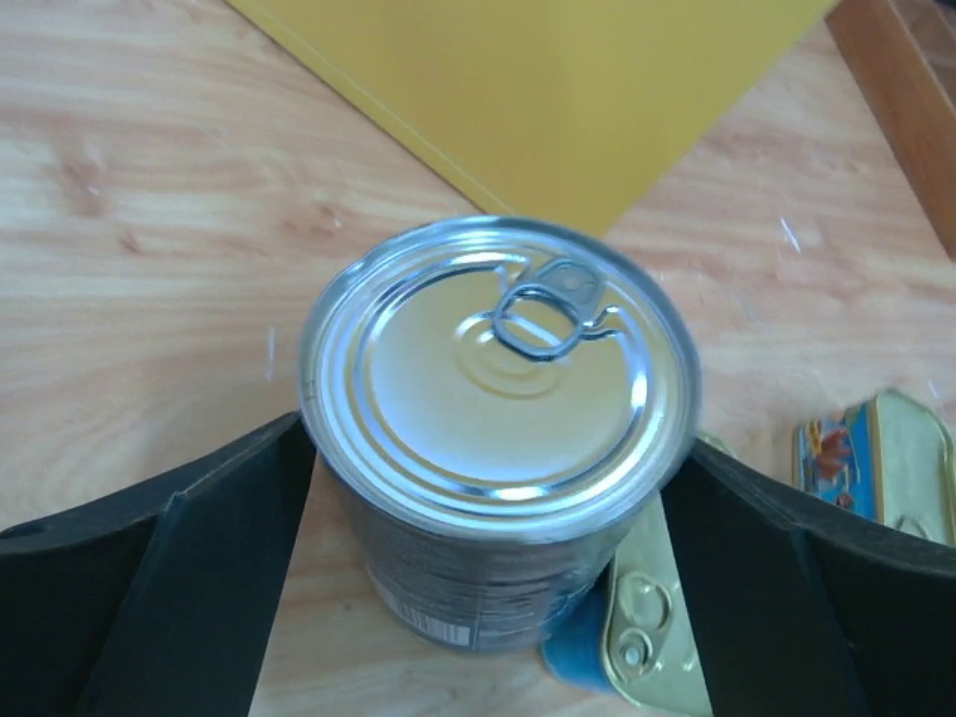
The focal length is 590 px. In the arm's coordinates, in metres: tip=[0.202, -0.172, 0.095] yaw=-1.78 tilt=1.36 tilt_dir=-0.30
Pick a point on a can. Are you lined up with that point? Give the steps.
Can: pixel (499, 374)
Where the gripper would land if lowered vertically: (484, 436)
Offset right in the image ≈ -0.010 m, after correcting for the viewing angle (in raw pixels, the point is right of the landing spot)
Offset up in the image ≈ 0.001 m
Image right, in the arm's axes = (cos(yaw), sin(yaw)) = (cos(-1.78), sin(-1.78)) = (-0.208, -0.978)
Image up, in the arm's axes = (-sin(yaw), cos(yaw)) = (0.978, -0.208)
Move = offset right × image right + offset up × image up = -0.010 × (-0.208, -0.978) + 0.001 × (0.978, -0.208) = (0.003, 0.010) m
New position = tip + move = (0.202, -0.172) + (0.003, 0.010) = (0.205, -0.162) m
Distance to move = √(0.003² + 0.010²) = 0.010 m
Lined up (within 0.02 m)? 0.010 < 0.02, so yes
